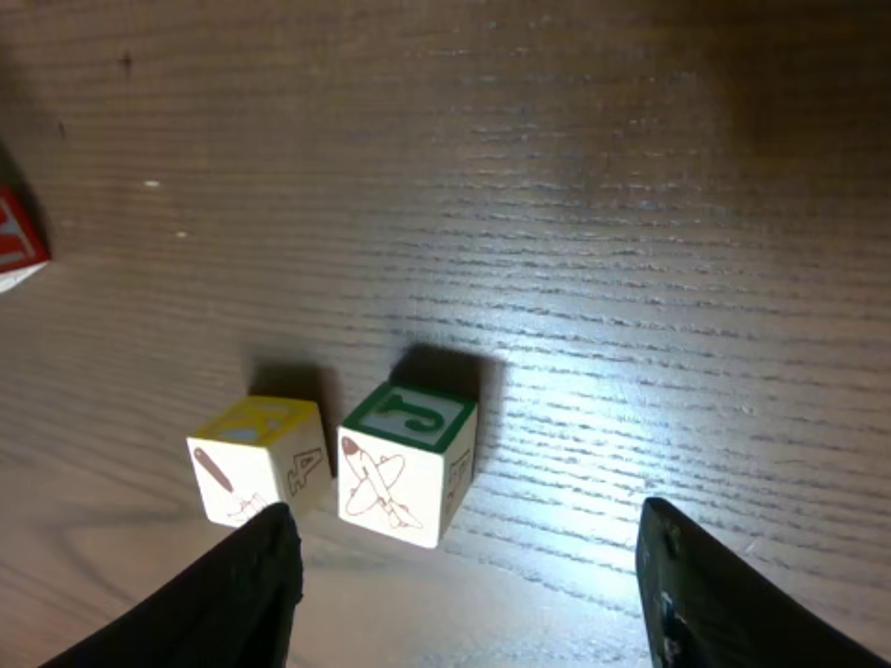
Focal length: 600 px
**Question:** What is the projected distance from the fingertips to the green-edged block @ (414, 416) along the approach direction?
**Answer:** ~6.6 cm

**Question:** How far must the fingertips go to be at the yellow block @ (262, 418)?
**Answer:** ~10.8 cm

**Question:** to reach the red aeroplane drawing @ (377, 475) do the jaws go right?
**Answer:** no

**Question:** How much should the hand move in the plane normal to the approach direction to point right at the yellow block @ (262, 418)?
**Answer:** 6.0 cm left and 3.0 cm down

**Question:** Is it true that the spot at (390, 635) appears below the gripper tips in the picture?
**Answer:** yes

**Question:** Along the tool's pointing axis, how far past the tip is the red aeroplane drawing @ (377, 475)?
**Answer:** ~5.4 cm

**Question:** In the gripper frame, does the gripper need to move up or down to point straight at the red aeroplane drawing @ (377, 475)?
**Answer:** down

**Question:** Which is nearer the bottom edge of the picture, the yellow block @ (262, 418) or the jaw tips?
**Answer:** the jaw tips

